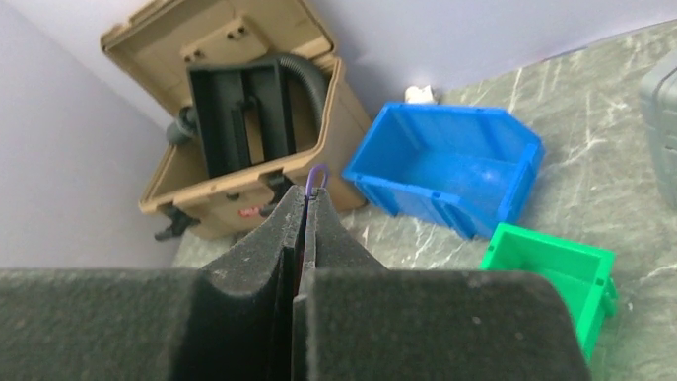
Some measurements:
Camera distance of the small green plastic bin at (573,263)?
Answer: About 463mm.
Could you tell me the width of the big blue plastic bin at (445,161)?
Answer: About 172mm.
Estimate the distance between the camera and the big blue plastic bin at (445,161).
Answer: About 707mm.
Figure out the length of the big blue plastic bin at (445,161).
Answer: About 249mm.
